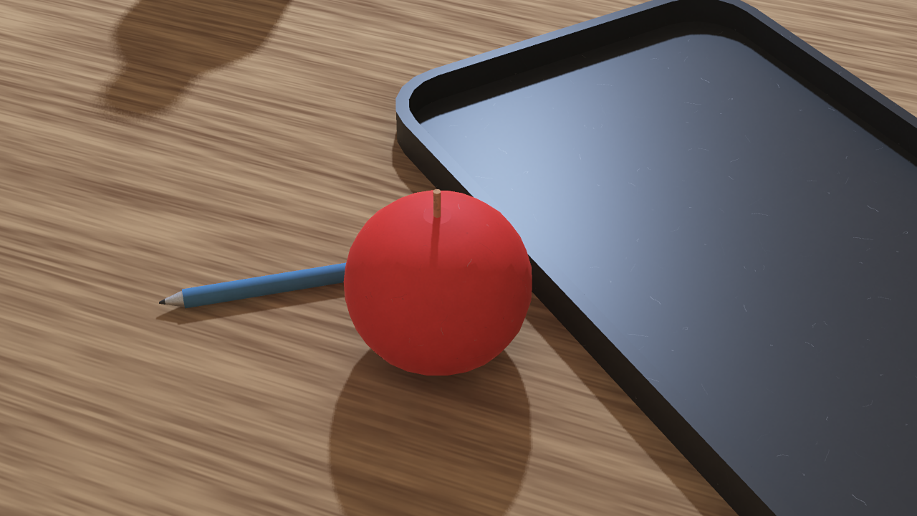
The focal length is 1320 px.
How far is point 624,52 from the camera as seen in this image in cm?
62.8

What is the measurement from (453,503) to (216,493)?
0.077 m

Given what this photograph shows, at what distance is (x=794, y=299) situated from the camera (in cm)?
49.6

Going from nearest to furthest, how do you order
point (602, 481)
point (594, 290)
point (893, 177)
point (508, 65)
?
1. point (602, 481)
2. point (594, 290)
3. point (893, 177)
4. point (508, 65)

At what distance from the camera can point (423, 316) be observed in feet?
1.416

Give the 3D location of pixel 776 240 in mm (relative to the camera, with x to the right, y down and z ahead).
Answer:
(126, -7, 522)

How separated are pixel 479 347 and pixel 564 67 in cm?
21.7

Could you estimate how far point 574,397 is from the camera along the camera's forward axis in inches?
18.21

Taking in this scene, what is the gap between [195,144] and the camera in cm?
57.7

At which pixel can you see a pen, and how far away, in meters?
[257,287], 0.497 meters

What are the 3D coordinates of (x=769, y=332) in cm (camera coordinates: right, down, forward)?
(11.3, 2.7, 48.3)

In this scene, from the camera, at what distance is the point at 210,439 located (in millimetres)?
448

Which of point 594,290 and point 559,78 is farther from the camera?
point 559,78

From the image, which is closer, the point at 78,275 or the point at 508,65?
the point at 78,275

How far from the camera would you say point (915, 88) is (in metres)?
0.610

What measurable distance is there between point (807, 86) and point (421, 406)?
0.261 meters

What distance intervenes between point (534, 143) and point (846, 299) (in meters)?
0.151

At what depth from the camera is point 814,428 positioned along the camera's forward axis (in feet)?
1.468
